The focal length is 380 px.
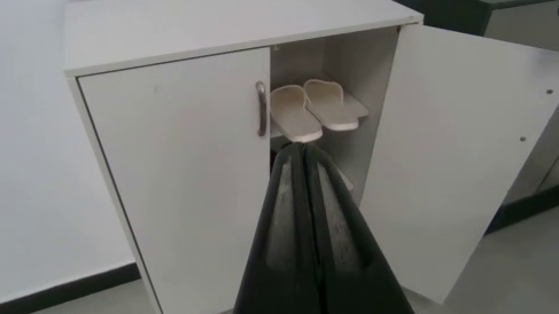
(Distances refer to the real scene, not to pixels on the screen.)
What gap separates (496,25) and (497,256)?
86.5 cm

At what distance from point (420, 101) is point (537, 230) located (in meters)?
1.006

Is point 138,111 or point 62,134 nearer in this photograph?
point 138,111

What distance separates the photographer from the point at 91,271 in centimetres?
103.1

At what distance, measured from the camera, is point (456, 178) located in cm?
72.5

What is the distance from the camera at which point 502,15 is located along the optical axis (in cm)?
69.3

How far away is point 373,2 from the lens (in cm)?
65.4

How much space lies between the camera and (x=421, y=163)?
747 millimetres

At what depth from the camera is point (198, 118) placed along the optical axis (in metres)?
0.545

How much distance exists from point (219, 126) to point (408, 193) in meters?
0.446

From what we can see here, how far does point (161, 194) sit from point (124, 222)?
7.5 centimetres

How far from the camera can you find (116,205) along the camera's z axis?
566mm

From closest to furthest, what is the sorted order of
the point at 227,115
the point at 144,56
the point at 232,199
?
1. the point at 144,56
2. the point at 227,115
3. the point at 232,199

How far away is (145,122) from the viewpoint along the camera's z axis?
511 millimetres

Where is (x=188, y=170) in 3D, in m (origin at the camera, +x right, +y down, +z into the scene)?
(-0.144, 0.021, 0.592)

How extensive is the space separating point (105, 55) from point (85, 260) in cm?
75.5

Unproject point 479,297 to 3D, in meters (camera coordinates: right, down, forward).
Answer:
(0.613, 0.432, 1.145)

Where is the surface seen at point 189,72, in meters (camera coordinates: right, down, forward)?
(-0.119, -0.111, 0.501)

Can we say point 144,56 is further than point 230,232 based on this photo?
No

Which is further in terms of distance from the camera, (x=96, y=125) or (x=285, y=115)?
(x=285, y=115)

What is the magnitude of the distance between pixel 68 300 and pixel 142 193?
708 millimetres

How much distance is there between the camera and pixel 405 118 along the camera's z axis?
2.341ft

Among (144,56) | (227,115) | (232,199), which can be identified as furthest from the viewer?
(232,199)
